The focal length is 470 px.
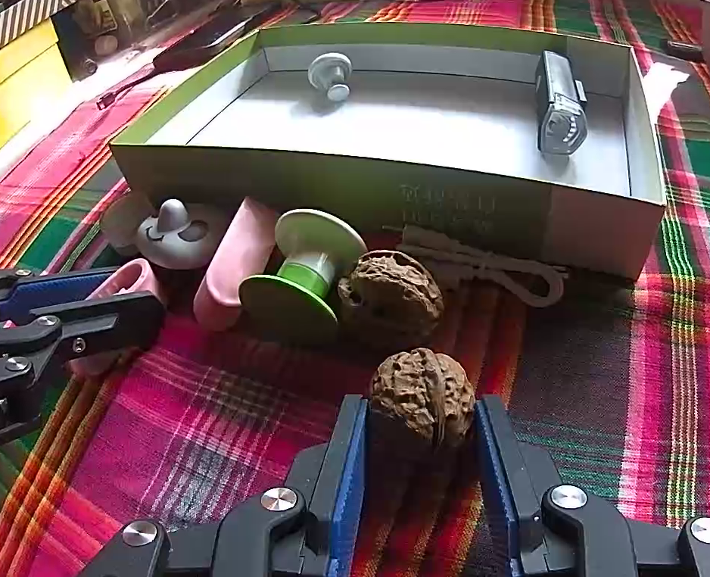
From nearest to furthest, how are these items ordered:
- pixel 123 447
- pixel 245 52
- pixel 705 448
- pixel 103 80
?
pixel 705 448 → pixel 123 447 → pixel 245 52 → pixel 103 80

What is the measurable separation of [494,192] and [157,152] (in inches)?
5.82

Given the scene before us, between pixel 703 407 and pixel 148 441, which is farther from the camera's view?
pixel 148 441

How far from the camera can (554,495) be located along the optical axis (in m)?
0.072

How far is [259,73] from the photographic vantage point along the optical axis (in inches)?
11.72

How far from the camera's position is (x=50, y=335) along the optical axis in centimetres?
11.7

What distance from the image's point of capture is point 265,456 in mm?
130

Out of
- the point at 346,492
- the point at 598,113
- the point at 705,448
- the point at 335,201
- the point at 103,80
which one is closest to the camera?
the point at 346,492

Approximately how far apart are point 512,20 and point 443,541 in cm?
38.4

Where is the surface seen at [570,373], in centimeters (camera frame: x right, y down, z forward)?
(6.5, 2.6, 12.9)

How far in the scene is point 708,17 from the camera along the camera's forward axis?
0.224m

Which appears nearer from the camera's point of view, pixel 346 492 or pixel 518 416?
pixel 346 492

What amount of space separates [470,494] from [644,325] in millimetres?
81

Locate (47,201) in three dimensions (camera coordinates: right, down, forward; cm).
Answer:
(-21.3, -5.8, 26.4)

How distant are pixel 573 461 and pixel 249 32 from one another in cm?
44.9

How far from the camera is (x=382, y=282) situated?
131 millimetres

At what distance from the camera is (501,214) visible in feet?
0.487

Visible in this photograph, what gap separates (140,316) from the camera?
154mm

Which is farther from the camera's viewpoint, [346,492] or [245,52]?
[245,52]

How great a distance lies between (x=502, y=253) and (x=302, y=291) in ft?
0.243

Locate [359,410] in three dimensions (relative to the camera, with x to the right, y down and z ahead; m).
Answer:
(0.001, 0.029, 0.110)

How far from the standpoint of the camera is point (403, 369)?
116mm
